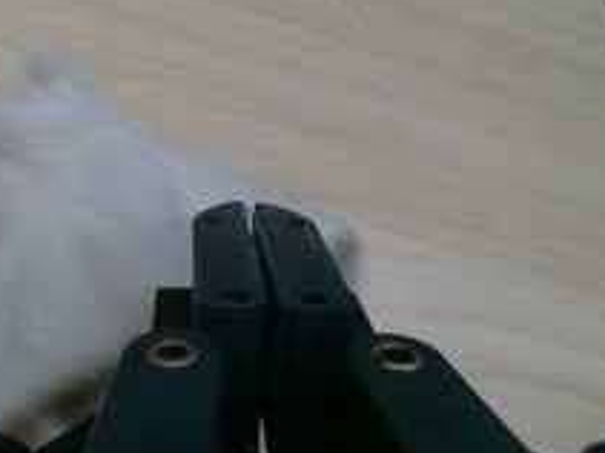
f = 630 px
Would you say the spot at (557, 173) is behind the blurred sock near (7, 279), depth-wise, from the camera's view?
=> yes
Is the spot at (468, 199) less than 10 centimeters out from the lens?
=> no
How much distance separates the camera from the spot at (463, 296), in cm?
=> 17.4 centimeters
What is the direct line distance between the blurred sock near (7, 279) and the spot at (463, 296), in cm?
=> 11.6 centimeters
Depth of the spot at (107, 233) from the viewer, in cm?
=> 14.6 centimeters
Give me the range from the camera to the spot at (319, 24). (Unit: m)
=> 0.212 meters
